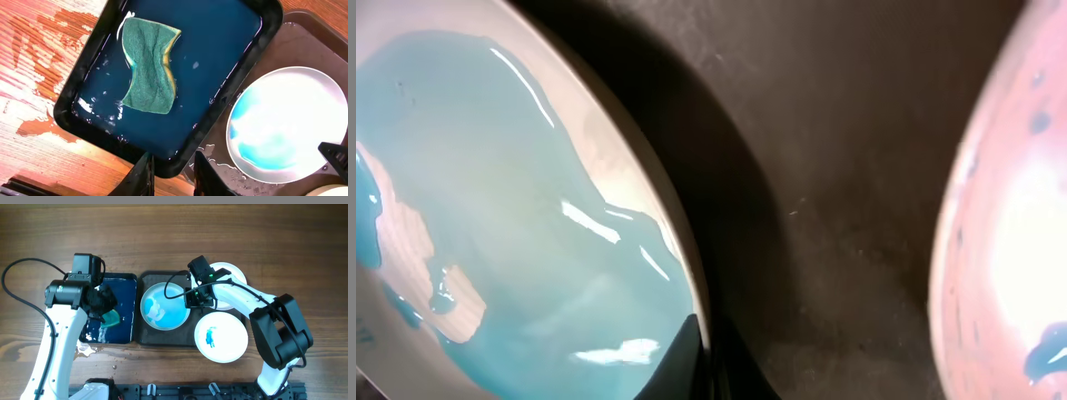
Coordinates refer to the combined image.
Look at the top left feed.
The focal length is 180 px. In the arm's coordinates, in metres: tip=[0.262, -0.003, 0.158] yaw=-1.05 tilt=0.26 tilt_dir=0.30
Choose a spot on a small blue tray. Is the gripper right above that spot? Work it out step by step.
Small blue tray: pixel (218, 54)
Where the gripper would land: (167, 102)
Error right in the image ≈ 0.073 m
Error up in the image ≈ 0.064 m
Image right, in the arm's axes = (cos(yaw), sin(yaw)) = (cos(-1.05), sin(-1.05)) = (0.498, -0.867)
Image up, in the arm's axes = (-sin(yaw), cos(yaw)) = (0.867, 0.498)
Move = error right × image right + error up × image up = 0.073 × (0.498, -0.867) + 0.064 × (0.867, 0.498) = (0.092, -0.031) m
Goal = tip + move = (0.262, -0.003) + (0.092, -0.031) = (0.354, -0.034) m
Length of the move = √(0.092² + (-0.031)²) = 0.097 m
Lined up (within 0.02 m)? 0.097 ≥ 0.02, so no
